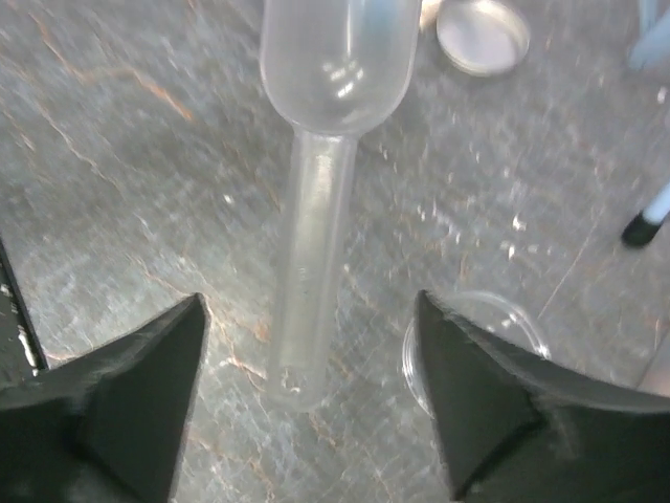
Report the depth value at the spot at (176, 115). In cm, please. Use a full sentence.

Relative to the camera, the spot at (176, 115) sits at a depth of 36.9 centimeters.

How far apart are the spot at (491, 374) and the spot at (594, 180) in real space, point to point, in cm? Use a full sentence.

The real-world distance between the spot at (491, 374) and the spot at (594, 180) is approximately 35.6 centimeters.

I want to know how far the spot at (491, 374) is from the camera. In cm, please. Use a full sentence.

The camera sees the spot at (491, 374) at a depth of 8.9 centimeters.

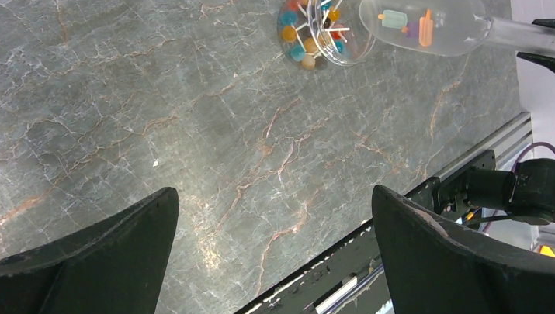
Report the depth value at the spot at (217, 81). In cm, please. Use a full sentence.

Relative to the camera, the spot at (217, 81) sits at a depth of 29.6 centimeters.

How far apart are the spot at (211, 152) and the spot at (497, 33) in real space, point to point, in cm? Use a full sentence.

The real-world distance between the spot at (211, 152) and the spot at (497, 33) is approximately 28.2 centimeters.

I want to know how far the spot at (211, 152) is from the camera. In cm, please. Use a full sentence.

The camera sees the spot at (211, 152) at a depth of 29.6 centimeters.

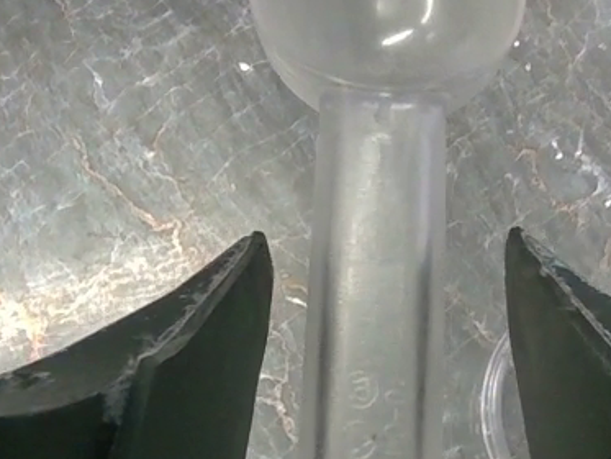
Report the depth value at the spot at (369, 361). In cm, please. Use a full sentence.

Relative to the camera, the spot at (369, 361) sits at a depth of 13.1 centimeters.

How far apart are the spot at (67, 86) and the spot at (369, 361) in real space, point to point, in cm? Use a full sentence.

The real-world distance between the spot at (67, 86) and the spot at (369, 361) is approximately 24.1 centimeters.

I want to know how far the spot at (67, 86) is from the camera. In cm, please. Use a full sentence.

The camera sees the spot at (67, 86) at a depth of 32.4 centimeters.

